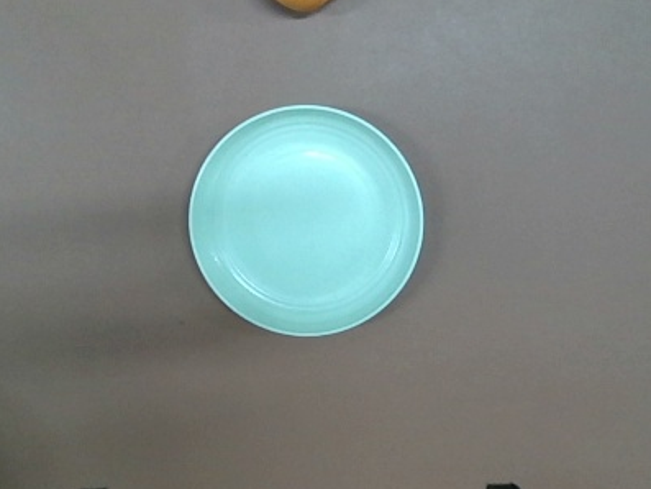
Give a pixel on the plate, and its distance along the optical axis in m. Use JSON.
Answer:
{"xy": [305, 220], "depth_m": 0.548}

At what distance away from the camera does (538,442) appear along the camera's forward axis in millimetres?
602

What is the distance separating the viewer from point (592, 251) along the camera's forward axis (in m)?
0.561

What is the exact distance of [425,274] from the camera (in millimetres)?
567

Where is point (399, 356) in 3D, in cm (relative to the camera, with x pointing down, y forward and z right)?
(10.5, 58.4, 6.9)

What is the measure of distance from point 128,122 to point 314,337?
0.248 meters

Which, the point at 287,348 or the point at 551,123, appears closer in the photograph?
the point at 551,123

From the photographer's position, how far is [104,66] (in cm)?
53.3

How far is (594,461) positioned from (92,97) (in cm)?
57.4

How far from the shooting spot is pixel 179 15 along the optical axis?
523 mm

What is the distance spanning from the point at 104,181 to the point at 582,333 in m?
0.453

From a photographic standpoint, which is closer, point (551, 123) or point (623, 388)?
point (551, 123)

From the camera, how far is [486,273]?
0.566 m

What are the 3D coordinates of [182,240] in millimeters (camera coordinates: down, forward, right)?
(-3, 563, -126)

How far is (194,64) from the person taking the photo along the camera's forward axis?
0.531m

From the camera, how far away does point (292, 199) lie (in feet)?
1.786

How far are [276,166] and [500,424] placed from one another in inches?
12.74

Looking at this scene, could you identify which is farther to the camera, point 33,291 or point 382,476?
point 382,476
